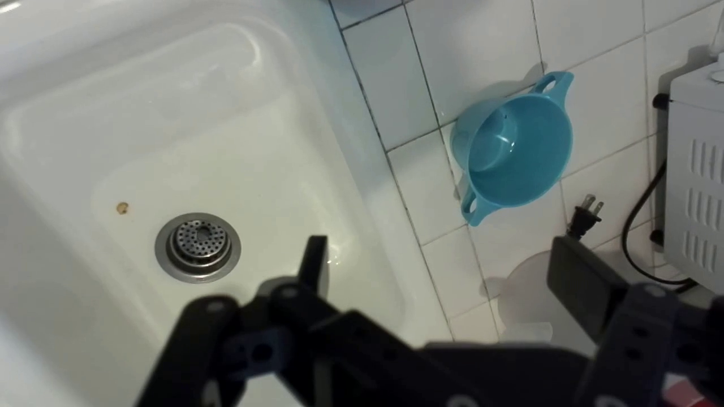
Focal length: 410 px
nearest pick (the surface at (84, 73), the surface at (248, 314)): the surface at (248, 314)
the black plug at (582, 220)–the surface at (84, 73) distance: 23 inches
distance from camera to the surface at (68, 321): 19 inches
